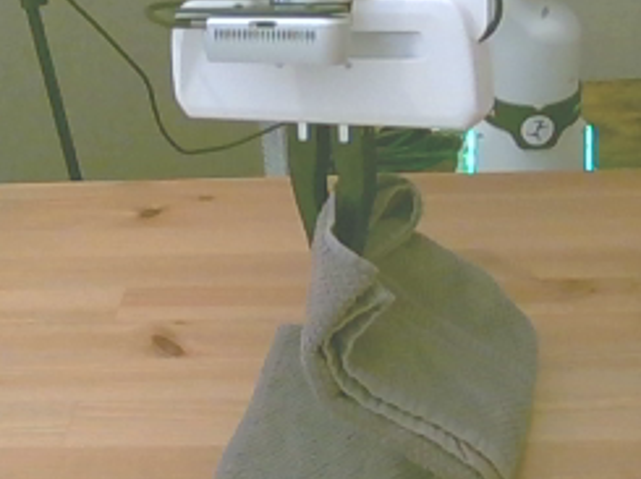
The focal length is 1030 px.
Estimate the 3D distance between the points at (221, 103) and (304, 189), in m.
0.074
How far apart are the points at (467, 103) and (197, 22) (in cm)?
17.7
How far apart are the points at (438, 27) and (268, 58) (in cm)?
11.1
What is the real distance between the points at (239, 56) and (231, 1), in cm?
3.5
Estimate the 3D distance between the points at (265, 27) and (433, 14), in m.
0.108
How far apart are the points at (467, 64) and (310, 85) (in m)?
0.098
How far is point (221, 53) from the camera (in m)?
0.627
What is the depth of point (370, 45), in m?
0.588
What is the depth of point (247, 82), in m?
0.625
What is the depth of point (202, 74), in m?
0.637
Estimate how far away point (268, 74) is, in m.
0.618
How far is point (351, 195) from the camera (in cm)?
64.5
